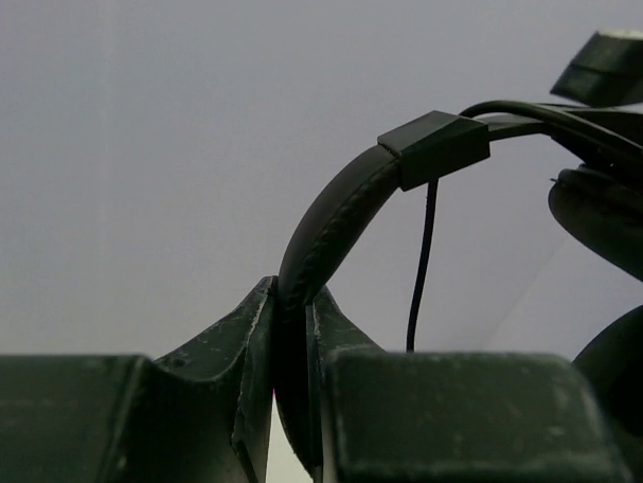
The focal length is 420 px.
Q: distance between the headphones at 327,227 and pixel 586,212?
0.079 meters

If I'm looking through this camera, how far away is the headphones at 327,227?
0.110 meters

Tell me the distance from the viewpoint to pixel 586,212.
0.125 meters

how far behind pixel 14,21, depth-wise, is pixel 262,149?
0.154 meters

